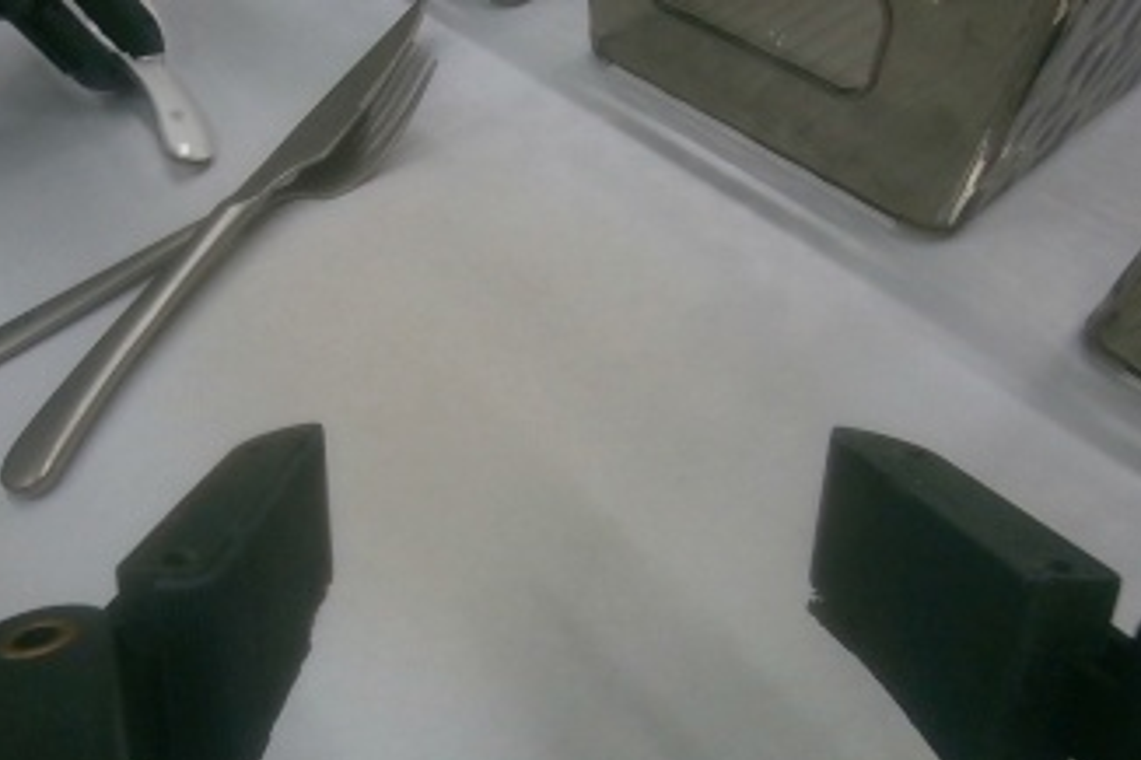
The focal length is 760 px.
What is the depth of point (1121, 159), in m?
0.226
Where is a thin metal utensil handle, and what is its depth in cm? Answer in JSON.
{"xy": [54, 436], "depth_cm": 21.0}
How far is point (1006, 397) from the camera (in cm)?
18.8
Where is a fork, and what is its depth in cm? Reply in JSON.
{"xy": [320, 148], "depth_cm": 25.4}
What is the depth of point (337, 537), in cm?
18.8
